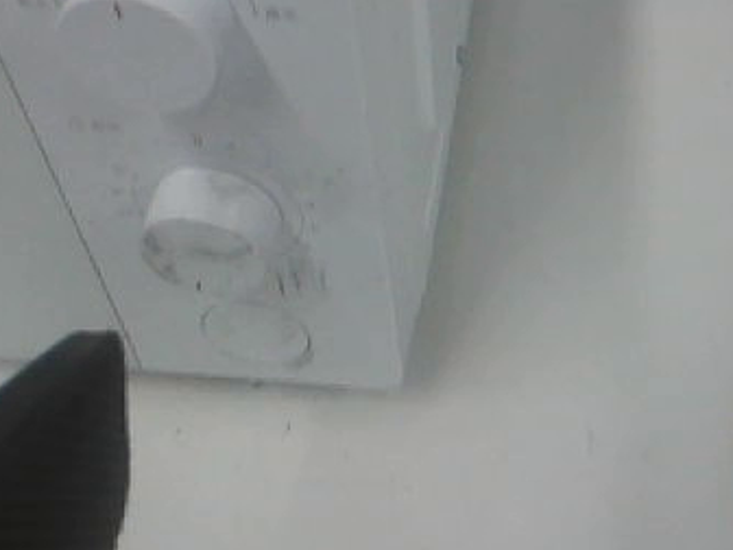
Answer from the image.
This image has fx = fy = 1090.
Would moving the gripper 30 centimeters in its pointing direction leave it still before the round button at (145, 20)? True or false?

False

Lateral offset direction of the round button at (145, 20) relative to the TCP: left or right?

From the hand's current position, the round button at (145, 20) is to the left.

